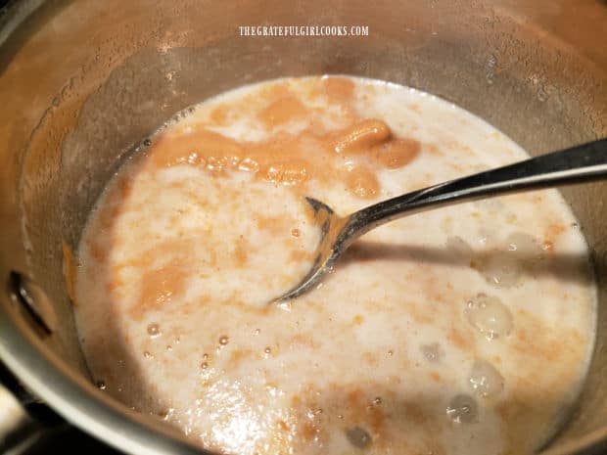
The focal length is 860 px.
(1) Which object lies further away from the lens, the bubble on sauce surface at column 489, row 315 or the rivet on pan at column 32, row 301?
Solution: bubble on sauce surface
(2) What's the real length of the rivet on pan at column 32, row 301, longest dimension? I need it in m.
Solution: 0.018
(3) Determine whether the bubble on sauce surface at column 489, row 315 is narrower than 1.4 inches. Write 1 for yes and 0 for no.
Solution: 1
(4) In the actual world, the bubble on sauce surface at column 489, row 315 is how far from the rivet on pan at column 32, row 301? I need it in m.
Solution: 0.129
